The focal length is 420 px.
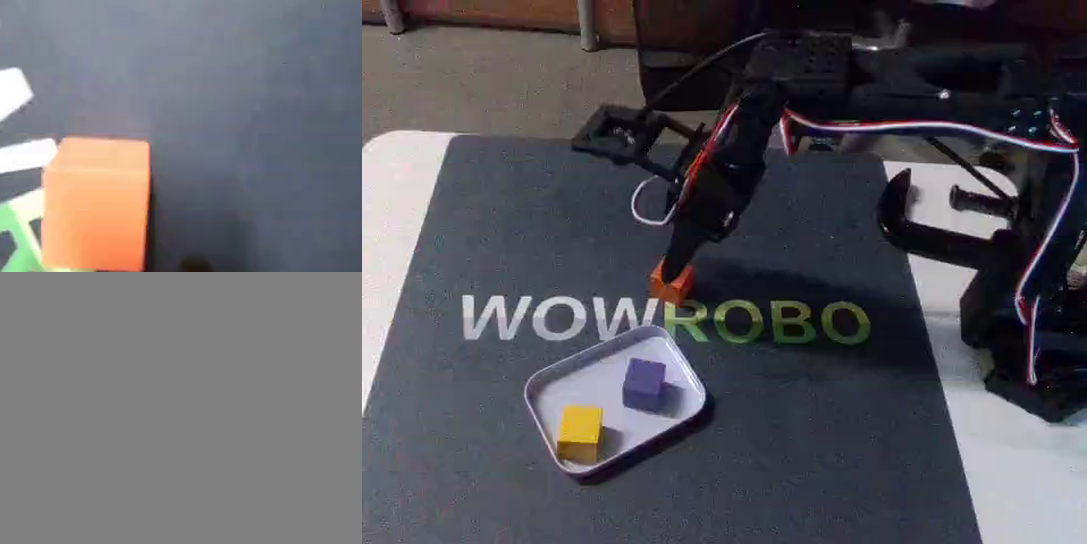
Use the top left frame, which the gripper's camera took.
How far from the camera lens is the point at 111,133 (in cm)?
12.0

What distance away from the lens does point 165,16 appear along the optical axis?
0.112 meters

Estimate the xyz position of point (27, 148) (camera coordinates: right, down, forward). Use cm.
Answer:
(-4.5, 0.4, 12.0)

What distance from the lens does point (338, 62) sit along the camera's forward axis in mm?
122

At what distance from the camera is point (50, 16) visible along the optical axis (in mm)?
108

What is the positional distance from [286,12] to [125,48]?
44 millimetres

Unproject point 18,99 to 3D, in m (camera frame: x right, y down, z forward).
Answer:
(-0.046, -0.010, 0.114)

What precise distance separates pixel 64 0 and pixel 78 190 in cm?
5.1

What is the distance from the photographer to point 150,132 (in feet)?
0.398

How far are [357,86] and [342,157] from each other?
2.1cm

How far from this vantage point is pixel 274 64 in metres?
0.120

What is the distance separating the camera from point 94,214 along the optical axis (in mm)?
101

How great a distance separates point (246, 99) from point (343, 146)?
32 mm

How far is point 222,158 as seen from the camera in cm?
12.6

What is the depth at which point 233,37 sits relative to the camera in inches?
4.56

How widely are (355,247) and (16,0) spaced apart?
0.124m

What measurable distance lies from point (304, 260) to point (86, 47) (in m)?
0.092

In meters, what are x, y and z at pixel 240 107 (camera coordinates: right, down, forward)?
(0.017, -0.008, 0.122)
